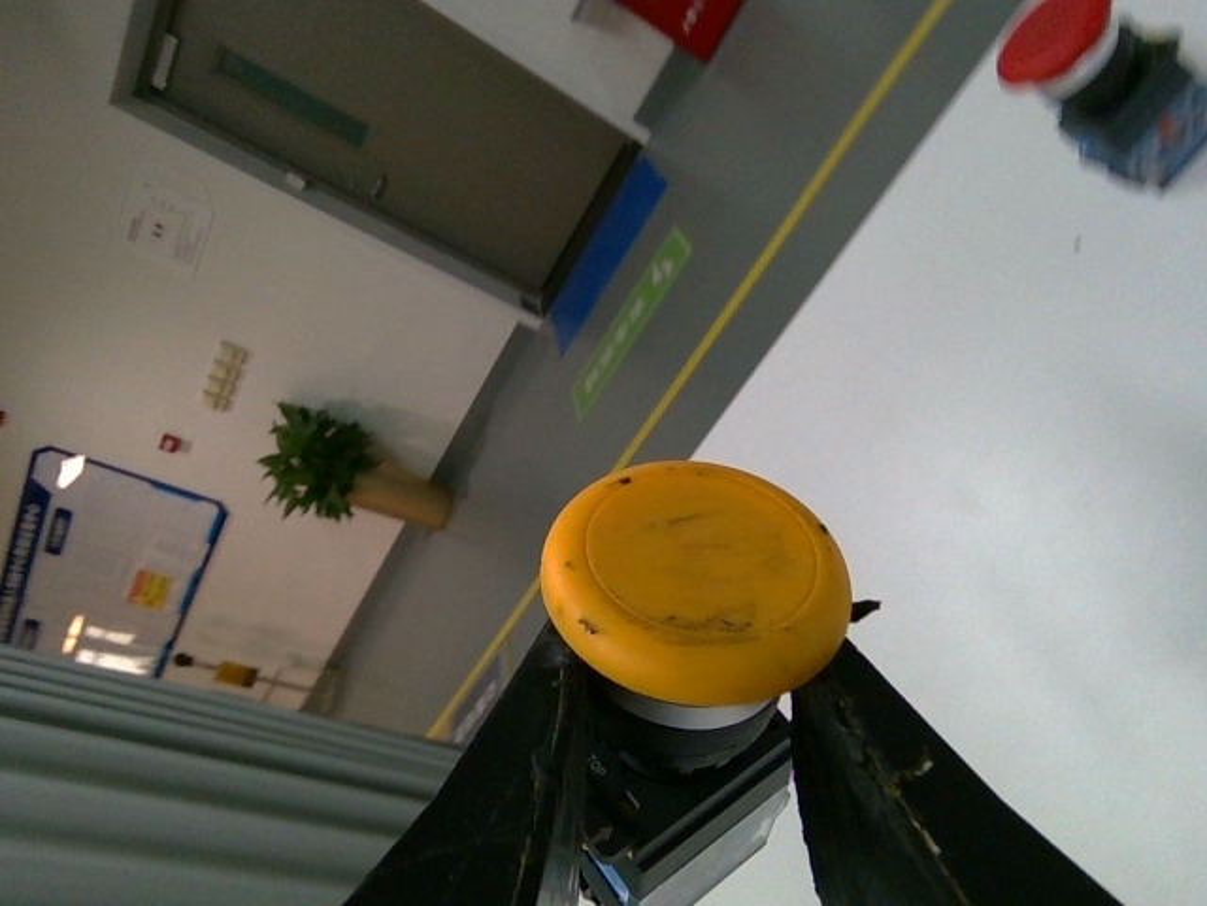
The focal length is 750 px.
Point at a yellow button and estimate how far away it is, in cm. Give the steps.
Pixel: (696, 576)
Endpoints: (547, 536), (844, 635)
Apparent size = sqrt((844 - 547)^2 + (635 - 536)^2) = 313 px
Physical size: about 3.5 cm
Distance from the camera = focal length * physical size / apparent size = 750 * 3.5 / 313 = 8.4 cm
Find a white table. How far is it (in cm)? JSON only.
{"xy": [998, 472], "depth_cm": 29.6}
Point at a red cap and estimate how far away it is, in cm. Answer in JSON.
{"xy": [1057, 38], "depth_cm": 24.5}
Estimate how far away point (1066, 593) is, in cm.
25.6
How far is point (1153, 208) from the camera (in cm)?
27.7
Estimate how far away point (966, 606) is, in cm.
28.7
